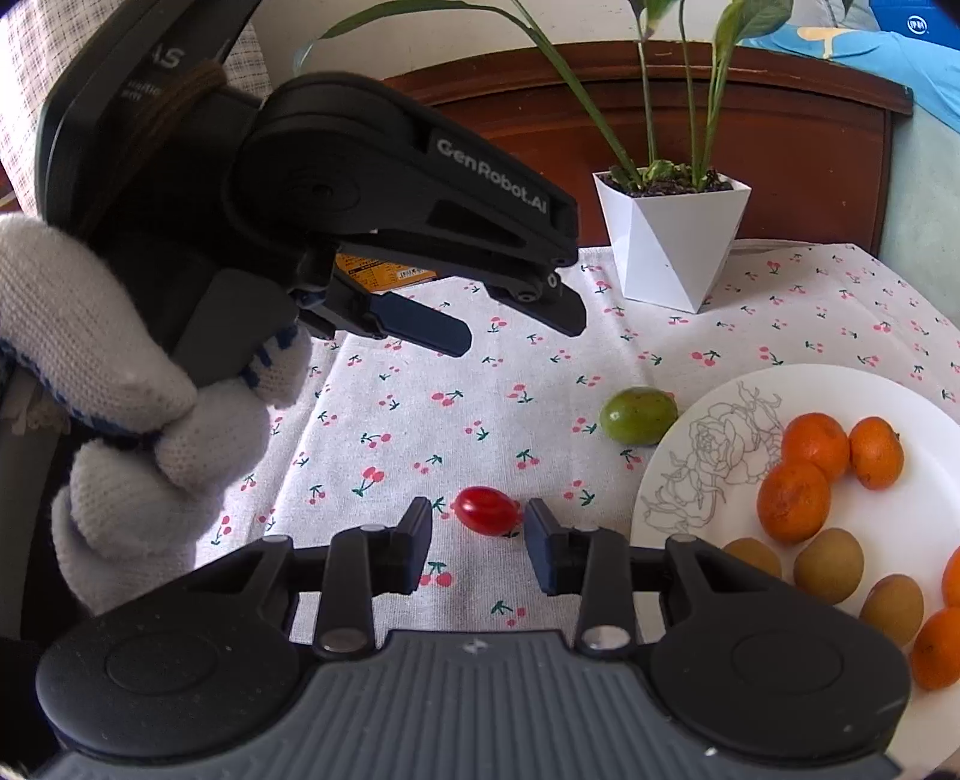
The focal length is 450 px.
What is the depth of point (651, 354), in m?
0.24
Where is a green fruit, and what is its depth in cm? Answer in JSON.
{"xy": [638, 415], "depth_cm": 18.7}
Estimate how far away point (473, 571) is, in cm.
16.9
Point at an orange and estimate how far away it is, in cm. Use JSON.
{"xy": [795, 491], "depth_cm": 12.6}
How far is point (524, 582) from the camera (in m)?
0.16
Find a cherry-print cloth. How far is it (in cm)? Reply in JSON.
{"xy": [388, 423], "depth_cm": 24.7}
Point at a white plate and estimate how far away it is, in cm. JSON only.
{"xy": [708, 467], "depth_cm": 16.7}
